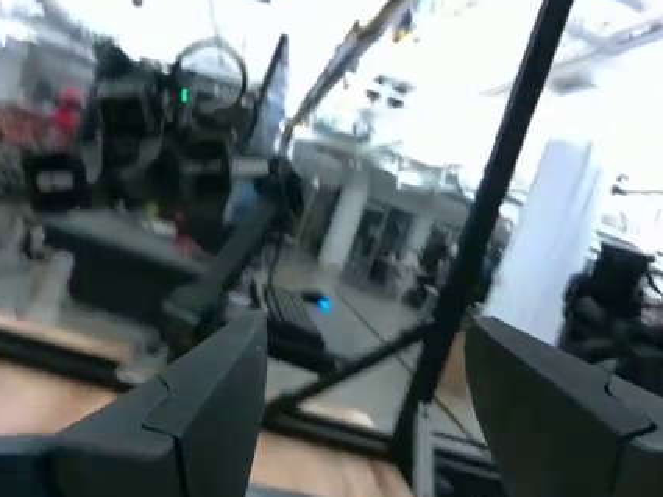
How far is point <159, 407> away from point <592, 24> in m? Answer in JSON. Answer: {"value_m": 4.18}
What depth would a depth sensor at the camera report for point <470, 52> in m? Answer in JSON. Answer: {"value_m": 4.21}
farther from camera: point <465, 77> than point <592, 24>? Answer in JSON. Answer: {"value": true}
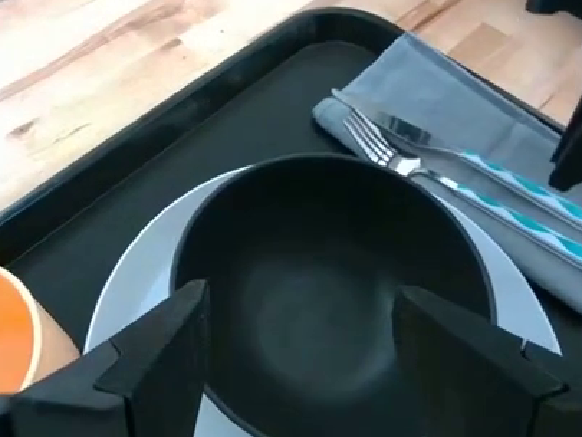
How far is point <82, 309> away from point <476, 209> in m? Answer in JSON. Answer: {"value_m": 0.27}
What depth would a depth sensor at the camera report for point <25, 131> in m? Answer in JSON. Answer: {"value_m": 0.35}
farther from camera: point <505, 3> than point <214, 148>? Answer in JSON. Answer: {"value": true}
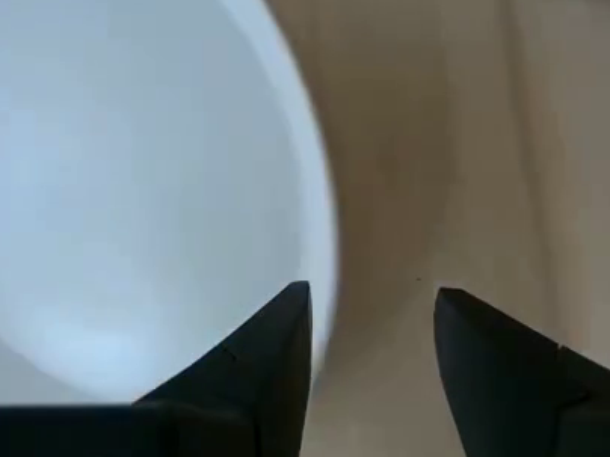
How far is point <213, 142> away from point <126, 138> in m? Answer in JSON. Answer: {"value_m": 0.04}
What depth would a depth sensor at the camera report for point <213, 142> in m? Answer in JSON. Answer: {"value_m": 0.21}
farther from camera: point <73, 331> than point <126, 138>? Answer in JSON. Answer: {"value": true}
